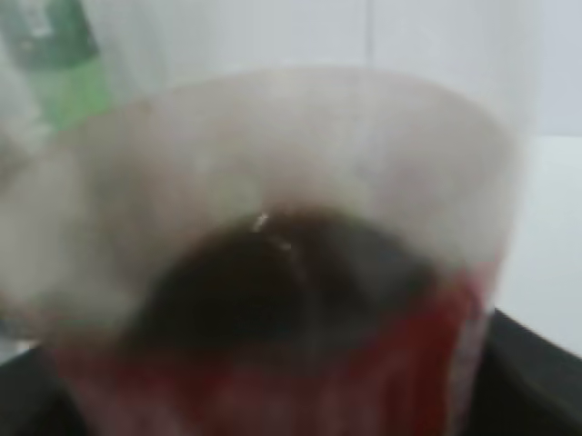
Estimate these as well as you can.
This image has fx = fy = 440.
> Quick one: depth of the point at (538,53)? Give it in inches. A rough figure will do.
The depth of the point at (538,53) is 12 in.
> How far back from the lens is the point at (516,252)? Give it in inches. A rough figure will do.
The z-distance from the camera to the point at (516,252) is 10 in.
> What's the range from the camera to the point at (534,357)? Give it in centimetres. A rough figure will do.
The estimated depth of the point at (534,357) from the camera is 7 cm.
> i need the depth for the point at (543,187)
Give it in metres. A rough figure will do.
The point at (543,187) appears at a camera distance of 0.30 m.
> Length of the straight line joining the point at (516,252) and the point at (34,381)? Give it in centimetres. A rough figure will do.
From the point at (516,252) to the point at (34,381) it is 25 cm.
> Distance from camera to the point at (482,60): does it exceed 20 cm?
Yes.
